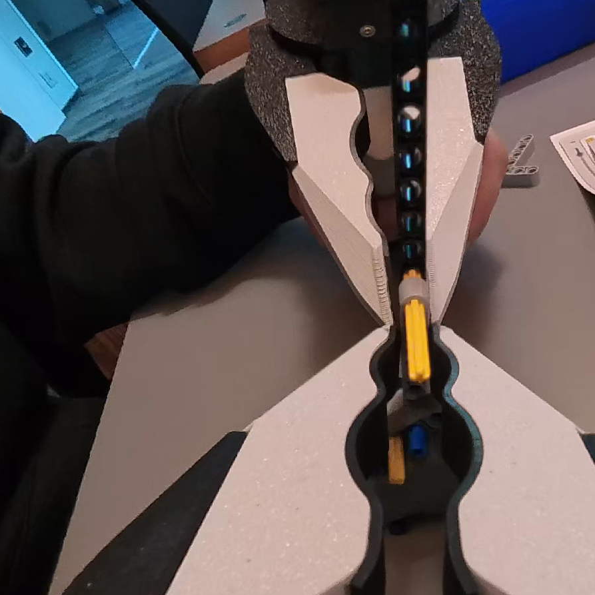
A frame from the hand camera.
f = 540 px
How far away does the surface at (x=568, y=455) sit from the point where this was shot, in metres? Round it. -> 0.08 metres
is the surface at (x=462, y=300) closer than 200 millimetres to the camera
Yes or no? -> no
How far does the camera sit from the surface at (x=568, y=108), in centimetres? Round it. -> 33 centimetres
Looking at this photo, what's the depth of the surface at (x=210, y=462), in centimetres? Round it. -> 9 centimetres
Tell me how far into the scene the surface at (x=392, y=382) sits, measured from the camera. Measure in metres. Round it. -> 0.12 metres
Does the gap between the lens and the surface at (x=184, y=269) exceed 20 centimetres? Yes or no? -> yes
